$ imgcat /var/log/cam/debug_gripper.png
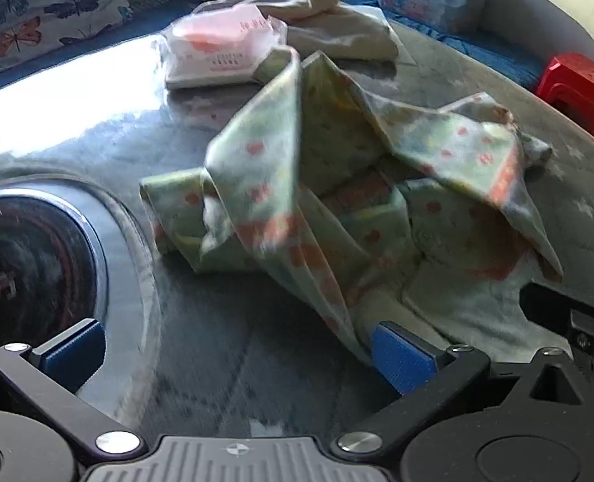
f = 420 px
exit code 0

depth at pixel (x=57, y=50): 129.4 centimetres
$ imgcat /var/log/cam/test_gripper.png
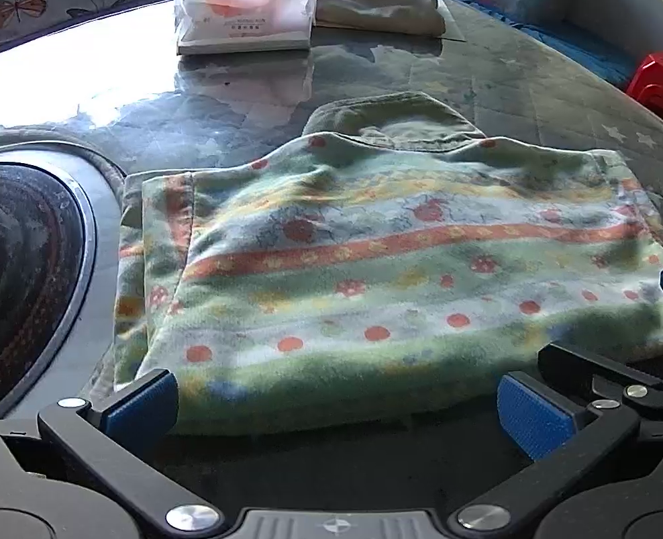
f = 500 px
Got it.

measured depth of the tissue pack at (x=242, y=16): 39.1 centimetres
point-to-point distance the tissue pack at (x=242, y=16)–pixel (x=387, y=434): 36.2 centimetres
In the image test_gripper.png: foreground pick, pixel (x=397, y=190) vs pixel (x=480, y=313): pixel (x=480, y=313)
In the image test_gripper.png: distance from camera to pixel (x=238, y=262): 21.8 centimetres
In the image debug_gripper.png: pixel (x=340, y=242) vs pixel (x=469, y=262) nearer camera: pixel (x=340, y=242)
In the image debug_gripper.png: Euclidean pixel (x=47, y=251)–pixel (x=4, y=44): 155.5 centimetres
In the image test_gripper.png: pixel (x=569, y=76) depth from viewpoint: 43.5 centimetres
